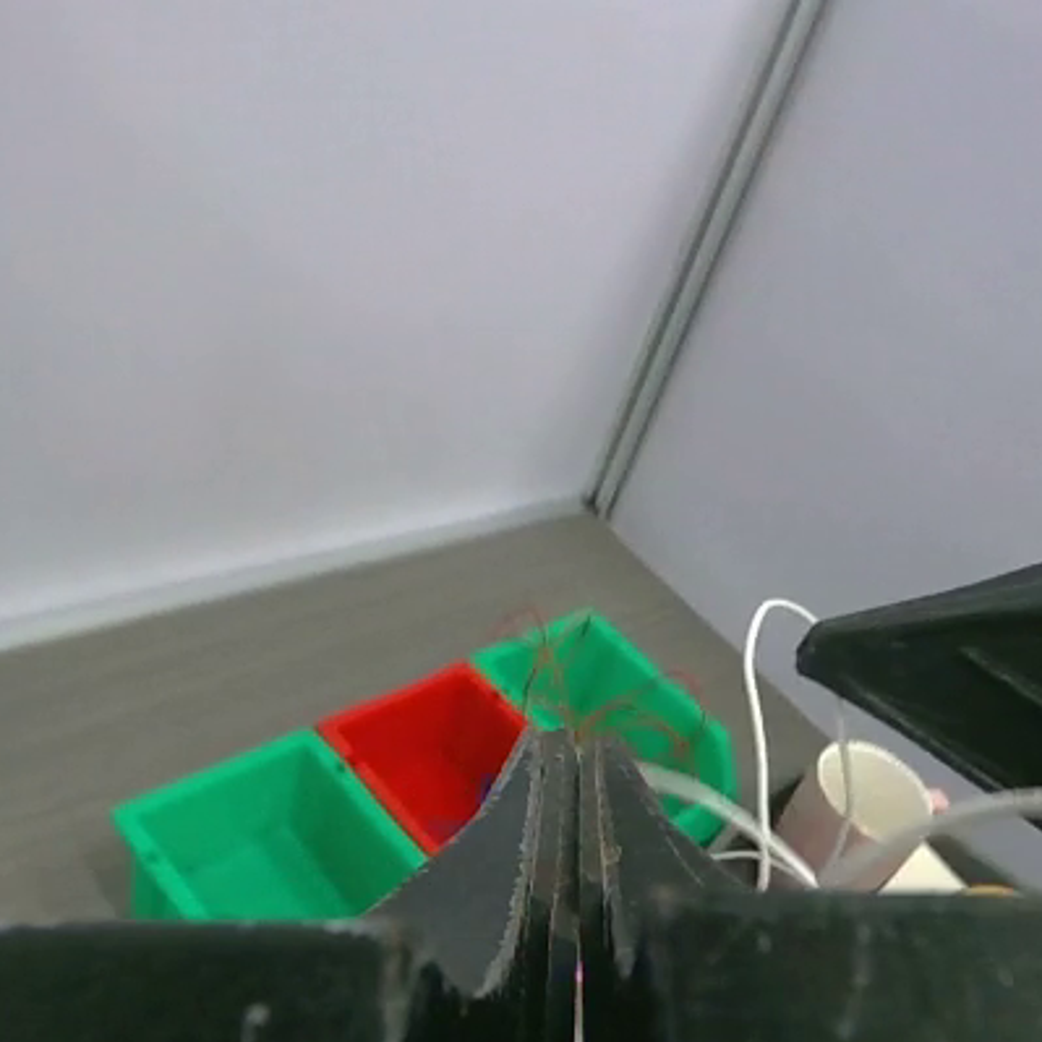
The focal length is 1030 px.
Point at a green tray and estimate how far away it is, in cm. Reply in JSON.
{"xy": [272, 834], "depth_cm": 61.3}
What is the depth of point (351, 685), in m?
0.727
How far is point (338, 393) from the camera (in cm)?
74.2
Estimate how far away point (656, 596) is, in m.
0.932
